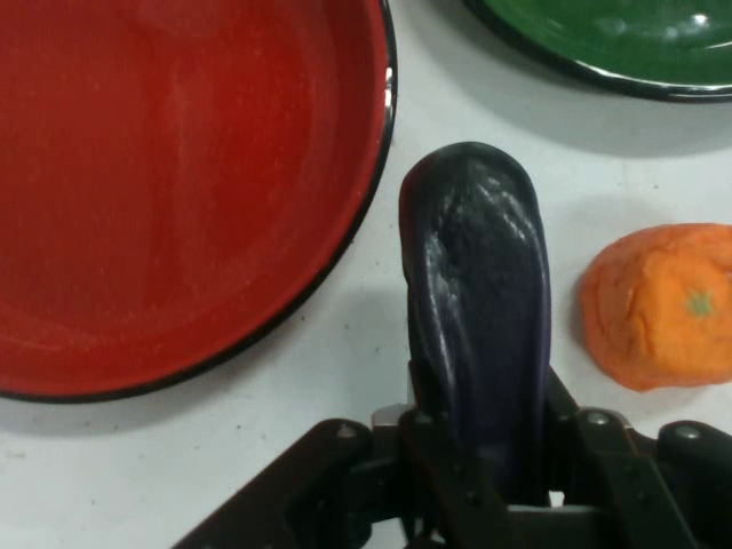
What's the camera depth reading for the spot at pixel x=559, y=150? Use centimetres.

27.4cm

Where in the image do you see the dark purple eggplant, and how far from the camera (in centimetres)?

x=480, y=310, 15.9cm

